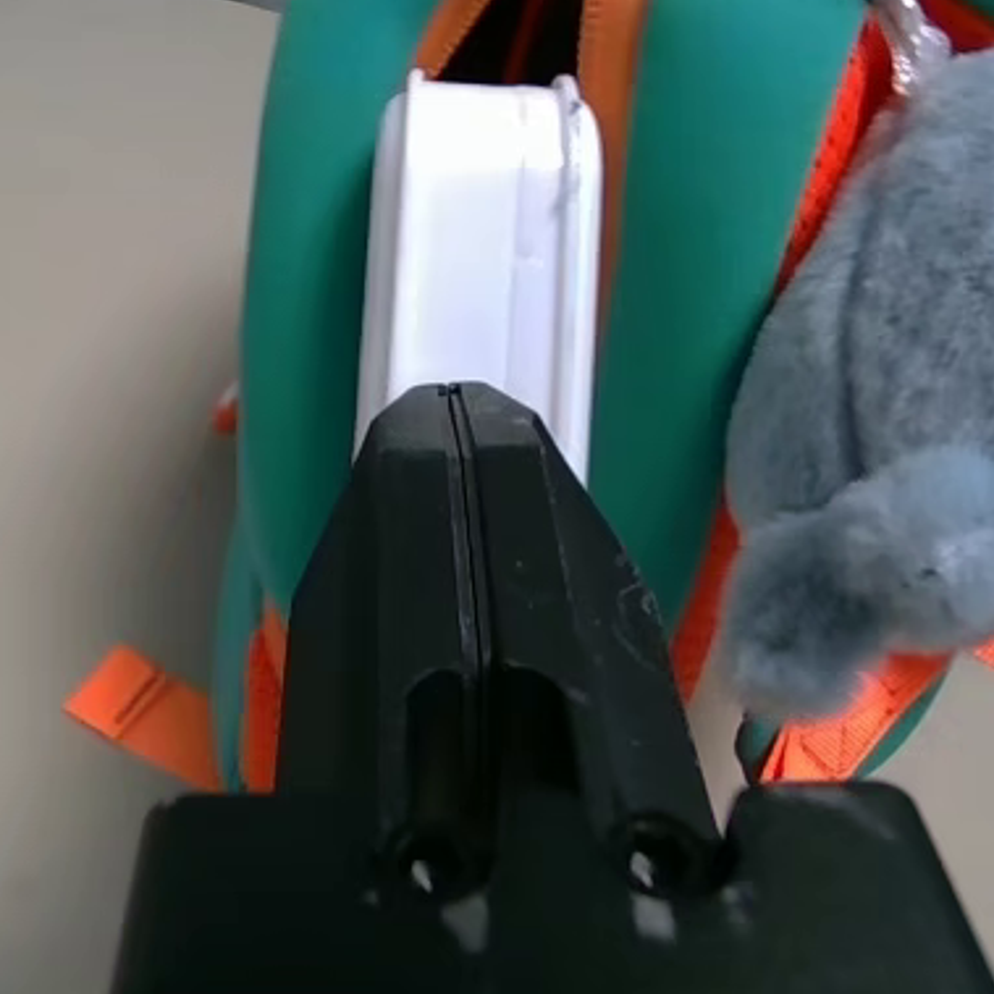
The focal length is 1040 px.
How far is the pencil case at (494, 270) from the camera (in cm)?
12.7
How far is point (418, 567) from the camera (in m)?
0.09
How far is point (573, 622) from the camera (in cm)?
8.0
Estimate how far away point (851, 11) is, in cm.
13.0
